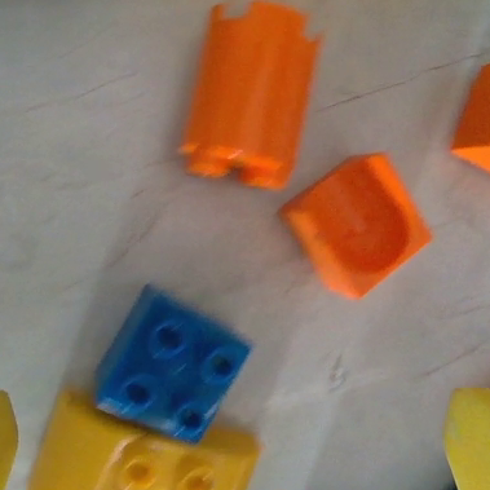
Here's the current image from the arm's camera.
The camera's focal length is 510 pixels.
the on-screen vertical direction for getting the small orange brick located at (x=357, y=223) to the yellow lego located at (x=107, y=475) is down
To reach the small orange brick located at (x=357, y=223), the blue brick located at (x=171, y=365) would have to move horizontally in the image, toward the right.
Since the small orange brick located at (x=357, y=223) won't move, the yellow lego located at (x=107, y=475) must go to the right in the image to meet it.
